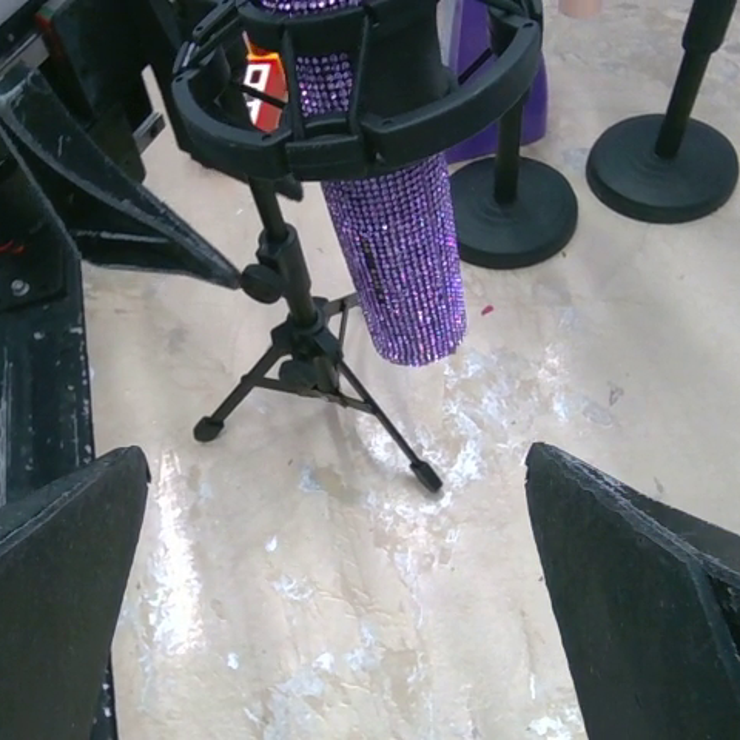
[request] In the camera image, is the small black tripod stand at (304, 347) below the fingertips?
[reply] no
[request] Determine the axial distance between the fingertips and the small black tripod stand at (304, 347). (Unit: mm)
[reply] approx. 188mm
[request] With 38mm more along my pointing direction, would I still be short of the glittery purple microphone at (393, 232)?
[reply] yes
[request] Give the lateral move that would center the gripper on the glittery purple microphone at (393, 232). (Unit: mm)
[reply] right by 19mm
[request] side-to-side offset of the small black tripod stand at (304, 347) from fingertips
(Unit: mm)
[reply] left by 16mm
